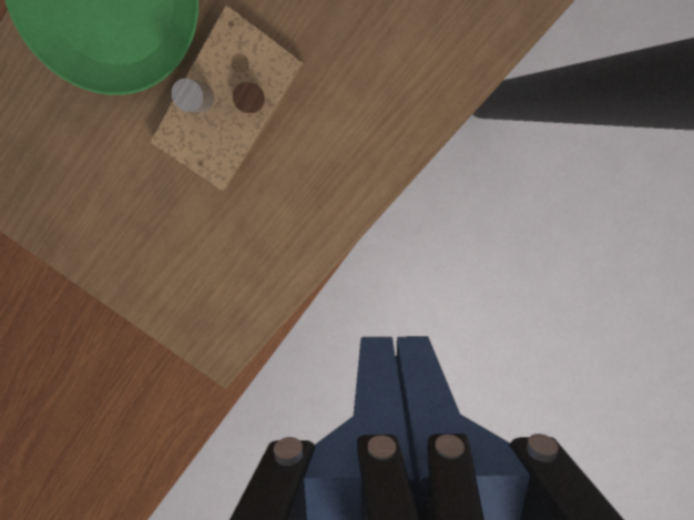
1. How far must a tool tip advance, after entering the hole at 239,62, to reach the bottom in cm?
0.6
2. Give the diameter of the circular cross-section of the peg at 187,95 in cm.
2.5
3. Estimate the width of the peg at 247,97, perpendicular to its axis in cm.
2.5
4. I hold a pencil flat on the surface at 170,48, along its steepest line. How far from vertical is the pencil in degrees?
64
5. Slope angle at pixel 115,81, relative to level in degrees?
28
